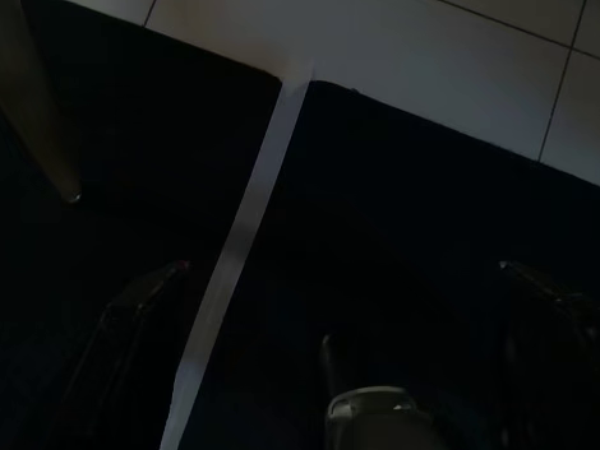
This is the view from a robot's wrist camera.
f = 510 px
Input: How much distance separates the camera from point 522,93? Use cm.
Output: About 64.8cm
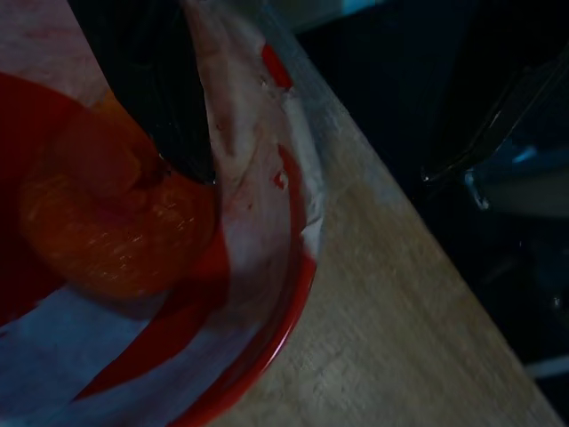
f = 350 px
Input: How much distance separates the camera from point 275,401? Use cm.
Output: About 18.0cm
